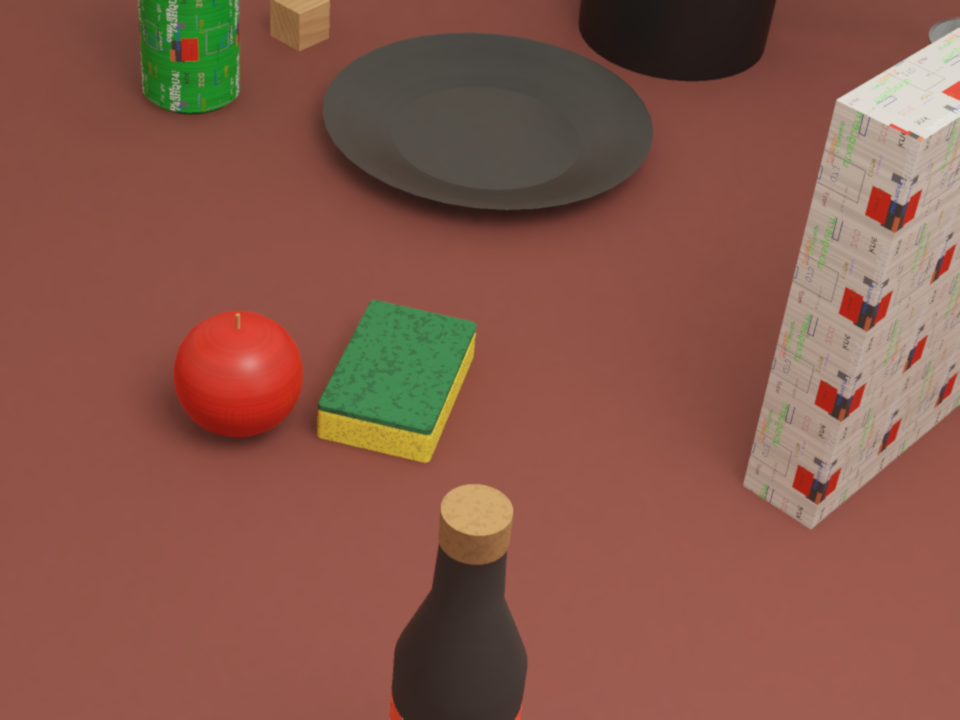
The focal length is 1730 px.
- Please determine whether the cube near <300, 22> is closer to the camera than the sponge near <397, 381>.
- Nope.
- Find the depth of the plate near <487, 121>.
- Approx. 1.374 m.
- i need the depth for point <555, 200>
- Approx. 1.266 m.
